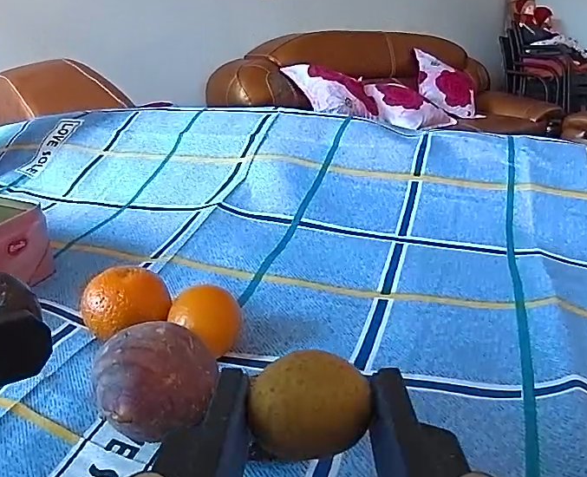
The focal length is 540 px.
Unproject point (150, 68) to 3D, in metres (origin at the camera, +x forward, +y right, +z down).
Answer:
(2.501, -0.715, -0.845)

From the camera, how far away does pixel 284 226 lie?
1.275 feet

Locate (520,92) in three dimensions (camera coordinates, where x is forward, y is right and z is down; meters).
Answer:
(3.614, 1.686, -1.094)

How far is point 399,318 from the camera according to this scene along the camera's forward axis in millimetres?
280

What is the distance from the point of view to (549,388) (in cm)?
21.0

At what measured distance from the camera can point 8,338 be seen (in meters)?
0.122

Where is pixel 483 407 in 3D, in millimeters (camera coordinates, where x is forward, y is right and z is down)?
(209, 81, 72)

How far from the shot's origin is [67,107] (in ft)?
4.067

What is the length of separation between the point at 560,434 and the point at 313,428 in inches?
5.31

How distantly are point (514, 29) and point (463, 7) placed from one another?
0.428m

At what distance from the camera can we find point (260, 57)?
265.8cm

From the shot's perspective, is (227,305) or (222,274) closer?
(227,305)

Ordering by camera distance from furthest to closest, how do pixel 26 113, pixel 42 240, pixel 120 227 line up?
pixel 26 113, pixel 120 227, pixel 42 240

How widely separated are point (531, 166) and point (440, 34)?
3596 mm

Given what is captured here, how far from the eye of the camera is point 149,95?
2.538m

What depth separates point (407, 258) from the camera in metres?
0.346

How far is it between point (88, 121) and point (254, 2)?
2.452 metres

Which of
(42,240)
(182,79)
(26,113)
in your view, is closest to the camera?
(42,240)

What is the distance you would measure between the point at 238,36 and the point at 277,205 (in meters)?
2.573

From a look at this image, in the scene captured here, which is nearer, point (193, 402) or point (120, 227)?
point (193, 402)

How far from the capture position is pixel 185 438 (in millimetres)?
92

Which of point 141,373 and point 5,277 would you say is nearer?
point 5,277

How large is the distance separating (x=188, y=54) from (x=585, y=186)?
2510 millimetres
